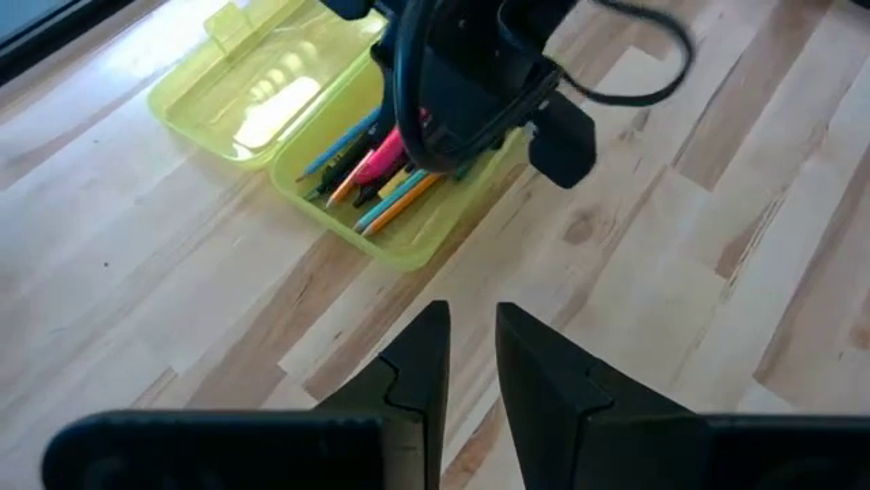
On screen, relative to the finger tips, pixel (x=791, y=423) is lower.
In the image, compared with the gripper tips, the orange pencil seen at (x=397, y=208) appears higher.
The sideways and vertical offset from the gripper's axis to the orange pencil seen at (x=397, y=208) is 4.3 centimetres to the left and 3.2 centimetres down.
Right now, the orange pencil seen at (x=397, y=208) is 24.1 centimetres from the gripper tips.
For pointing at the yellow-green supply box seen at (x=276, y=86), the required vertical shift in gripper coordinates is up.
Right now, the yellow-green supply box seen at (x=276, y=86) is 36.1 centimetres from the gripper tips.
